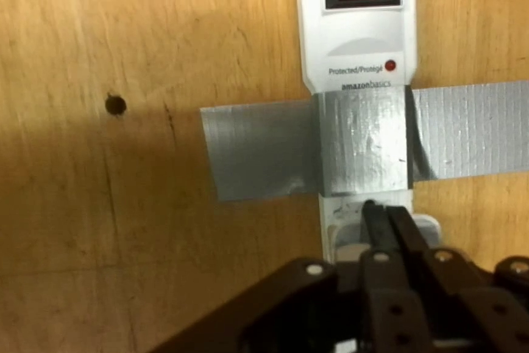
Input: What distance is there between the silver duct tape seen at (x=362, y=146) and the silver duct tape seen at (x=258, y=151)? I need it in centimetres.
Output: 5.6 cm or so.
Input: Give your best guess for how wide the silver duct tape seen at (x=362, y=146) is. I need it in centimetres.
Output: About 4.1 cm.
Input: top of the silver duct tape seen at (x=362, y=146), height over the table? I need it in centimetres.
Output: It reaches 2.8 cm.
